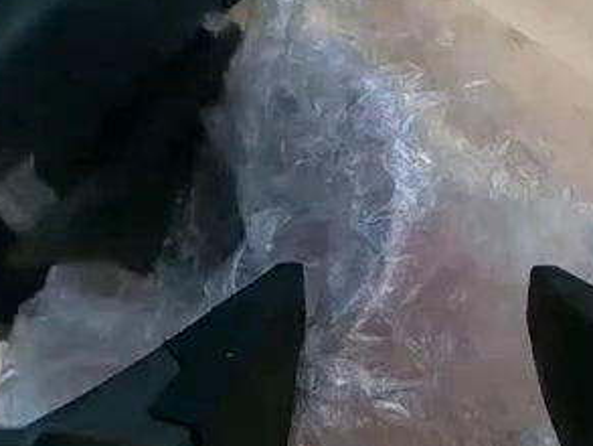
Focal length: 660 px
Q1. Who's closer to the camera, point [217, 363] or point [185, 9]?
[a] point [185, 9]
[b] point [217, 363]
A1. [b]

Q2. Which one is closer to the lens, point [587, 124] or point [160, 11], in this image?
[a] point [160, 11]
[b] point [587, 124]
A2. [a]

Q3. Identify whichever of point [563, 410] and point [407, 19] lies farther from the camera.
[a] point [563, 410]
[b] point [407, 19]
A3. [b]

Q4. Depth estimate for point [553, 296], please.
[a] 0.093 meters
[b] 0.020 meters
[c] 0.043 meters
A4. [a]

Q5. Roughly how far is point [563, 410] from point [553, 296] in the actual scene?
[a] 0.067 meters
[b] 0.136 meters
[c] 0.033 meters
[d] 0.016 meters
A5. [d]

